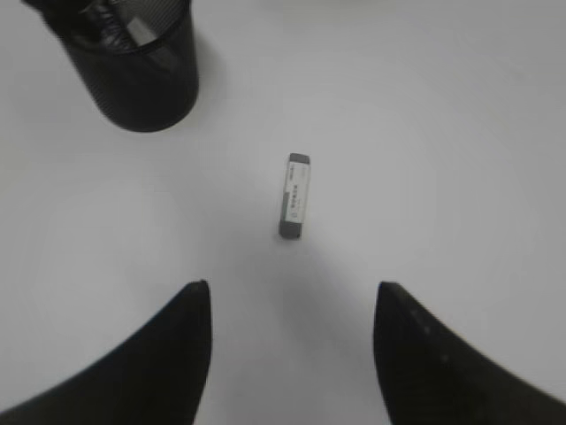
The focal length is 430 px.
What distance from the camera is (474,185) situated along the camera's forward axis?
0.34 m

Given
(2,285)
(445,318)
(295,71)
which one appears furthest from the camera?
(295,71)

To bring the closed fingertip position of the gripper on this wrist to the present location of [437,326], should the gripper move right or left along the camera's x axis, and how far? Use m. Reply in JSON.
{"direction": "right", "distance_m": 0.030}

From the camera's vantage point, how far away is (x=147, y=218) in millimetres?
304

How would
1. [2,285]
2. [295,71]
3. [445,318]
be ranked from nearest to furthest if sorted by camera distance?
[2,285], [445,318], [295,71]

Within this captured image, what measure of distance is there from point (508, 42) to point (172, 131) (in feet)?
0.99

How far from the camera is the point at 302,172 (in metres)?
0.32

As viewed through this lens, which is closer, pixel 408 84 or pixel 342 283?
pixel 342 283

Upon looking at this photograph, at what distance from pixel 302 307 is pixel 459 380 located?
0.764 feet

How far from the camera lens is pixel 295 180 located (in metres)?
0.31

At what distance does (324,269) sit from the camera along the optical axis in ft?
1.02

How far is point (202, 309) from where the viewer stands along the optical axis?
106 mm

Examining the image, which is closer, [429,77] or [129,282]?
[129,282]

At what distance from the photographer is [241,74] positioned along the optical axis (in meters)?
0.34

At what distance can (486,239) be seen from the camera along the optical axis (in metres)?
0.33

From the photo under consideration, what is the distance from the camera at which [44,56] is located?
32.6cm

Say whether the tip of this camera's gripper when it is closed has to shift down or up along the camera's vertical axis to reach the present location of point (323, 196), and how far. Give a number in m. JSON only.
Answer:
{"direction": "up", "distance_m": 0.036}

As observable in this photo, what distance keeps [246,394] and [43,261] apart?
157mm

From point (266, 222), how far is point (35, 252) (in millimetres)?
153

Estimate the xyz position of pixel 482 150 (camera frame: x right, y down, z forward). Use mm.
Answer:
(161, -37, 354)

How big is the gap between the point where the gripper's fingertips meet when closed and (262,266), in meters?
0.19

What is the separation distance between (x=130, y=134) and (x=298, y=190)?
0.13 metres

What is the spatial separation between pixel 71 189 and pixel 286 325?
17.5cm

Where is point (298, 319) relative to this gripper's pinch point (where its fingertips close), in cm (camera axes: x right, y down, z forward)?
(0.8, 4.8, 17.9)

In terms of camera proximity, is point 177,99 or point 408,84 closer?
point 177,99

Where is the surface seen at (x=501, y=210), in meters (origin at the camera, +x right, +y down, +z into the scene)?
(0.170, 0.010, 0.342)

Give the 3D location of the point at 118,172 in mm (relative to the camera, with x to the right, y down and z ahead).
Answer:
(-117, -18, 310)
